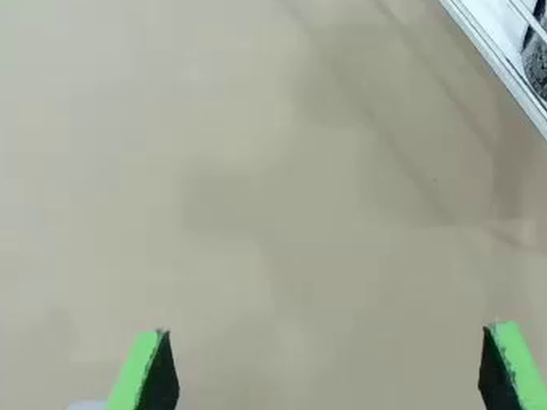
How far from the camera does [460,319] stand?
0.25 metres

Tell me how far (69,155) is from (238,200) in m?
0.10

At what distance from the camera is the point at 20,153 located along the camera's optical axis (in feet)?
1.00

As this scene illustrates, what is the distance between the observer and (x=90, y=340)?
28.5 cm

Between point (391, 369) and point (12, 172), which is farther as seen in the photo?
point (12, 172)

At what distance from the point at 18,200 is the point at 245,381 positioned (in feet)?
0.52

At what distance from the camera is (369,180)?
26.3 centimetres

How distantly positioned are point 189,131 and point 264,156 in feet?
0.14

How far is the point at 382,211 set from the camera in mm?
261

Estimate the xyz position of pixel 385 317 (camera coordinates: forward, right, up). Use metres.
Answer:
(0.256, 0.050, -0.051)

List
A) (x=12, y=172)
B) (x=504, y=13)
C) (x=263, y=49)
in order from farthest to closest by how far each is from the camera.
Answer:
(x=12, y=172) → (x=263, y=49) → (x=504, y=13)

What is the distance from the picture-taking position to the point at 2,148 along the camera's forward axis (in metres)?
0.31

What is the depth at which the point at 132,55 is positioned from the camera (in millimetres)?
296

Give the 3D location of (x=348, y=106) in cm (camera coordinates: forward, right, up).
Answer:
(26.9, 3.5, 4.6)

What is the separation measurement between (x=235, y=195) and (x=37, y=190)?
0.372 feet

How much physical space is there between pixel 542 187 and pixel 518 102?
0.04 m

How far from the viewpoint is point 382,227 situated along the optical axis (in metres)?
0.26

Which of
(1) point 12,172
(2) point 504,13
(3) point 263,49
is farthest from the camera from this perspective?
(1) point 12,172

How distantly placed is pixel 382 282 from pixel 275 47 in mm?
124

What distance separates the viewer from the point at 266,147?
27.5cm

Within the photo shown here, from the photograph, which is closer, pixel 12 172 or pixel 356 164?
pixel 356 164

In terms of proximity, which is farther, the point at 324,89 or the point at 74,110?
the point at 74,110

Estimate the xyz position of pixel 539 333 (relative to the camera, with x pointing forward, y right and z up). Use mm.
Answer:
(240, 119, -60)
